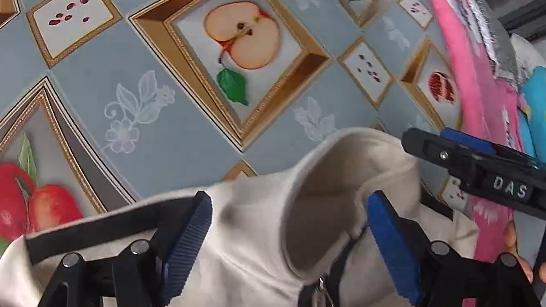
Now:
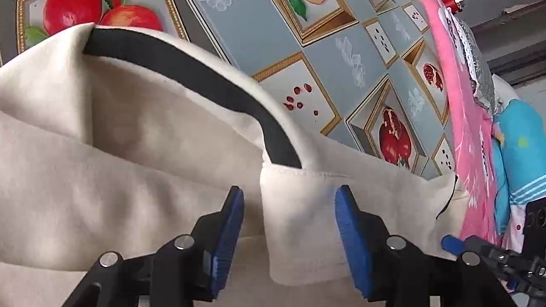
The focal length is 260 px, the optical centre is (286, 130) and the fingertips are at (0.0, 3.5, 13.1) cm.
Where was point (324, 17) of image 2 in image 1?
[276, 81]
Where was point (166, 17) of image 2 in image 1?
[77, 189]
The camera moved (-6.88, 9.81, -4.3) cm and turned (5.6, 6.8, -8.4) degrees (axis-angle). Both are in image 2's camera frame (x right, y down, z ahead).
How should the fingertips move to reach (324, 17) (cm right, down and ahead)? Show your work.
Match in image 1: (276, 81)
Lens distortion: too large to triangulate
Depth ≈ 25.4 cm
Right of the camera ≈ 4.0 cm
Down from the camera ≈ -12.0 cm
From the fingertips = (right, down, depth) − fingertips = (4.0, -12.0, 25.4) − (0.0, 3.5, 13.1) = (4.0, -15.5, 12.3) cm
Is that point where the fingertips would close? no
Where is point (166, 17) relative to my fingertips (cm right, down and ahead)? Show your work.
Match in image 1: (77, 189)
Lens distortion: too large to triangulate
Depth ≈ 14.2 cm
Right of the camera ≈ -7.7 cm
Down from the camera ≈ -7.2 cm
From the fingertips = (right, down, depth) − fingertips = (-7.7, -7.2, 14.2) − (0.0, 3.5, 13.1) = (-7.7, -10.7, 1.1) cm
Is that point where the fingertips would close? no
